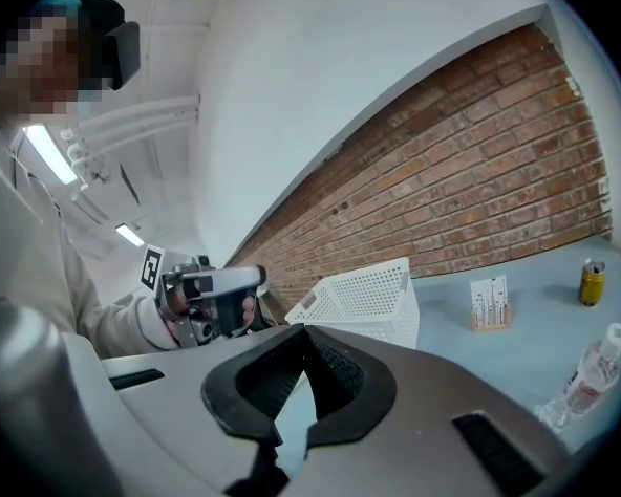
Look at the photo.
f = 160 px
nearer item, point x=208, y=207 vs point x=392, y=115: point x=392, y=115
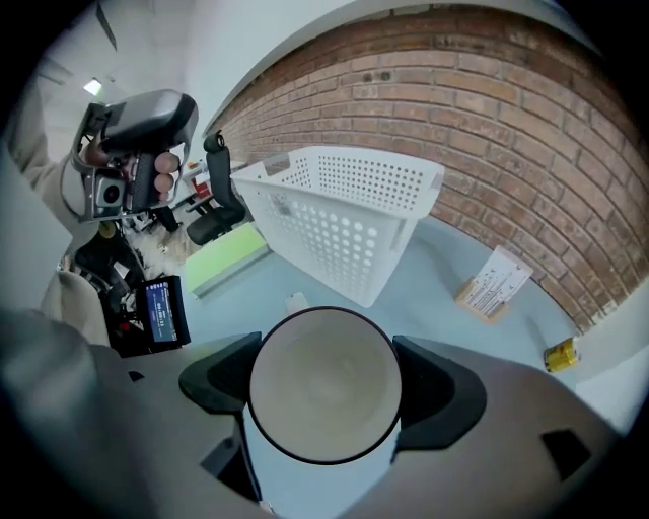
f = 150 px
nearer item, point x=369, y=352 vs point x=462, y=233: point x=369, y=352
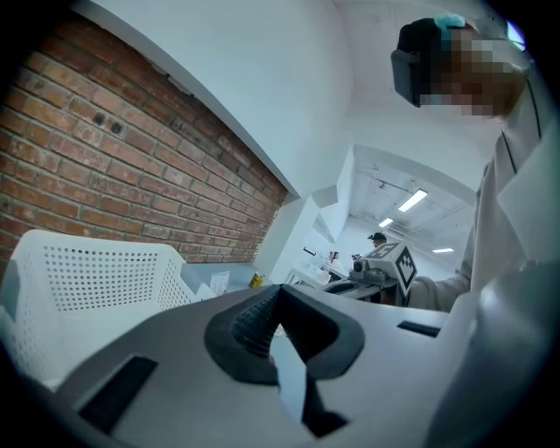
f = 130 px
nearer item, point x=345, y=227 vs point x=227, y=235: point x=227, y=235
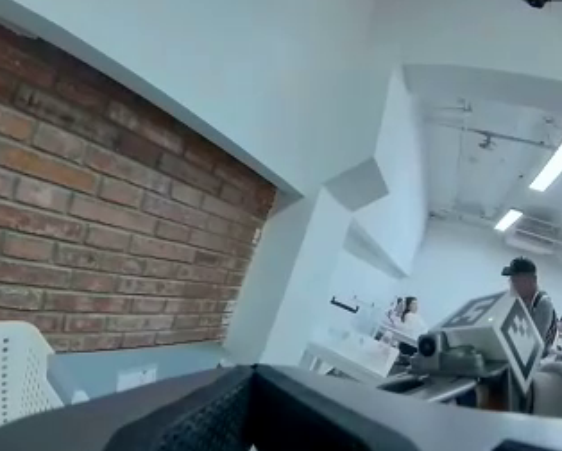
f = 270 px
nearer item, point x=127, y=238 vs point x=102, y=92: point x=102, y=92
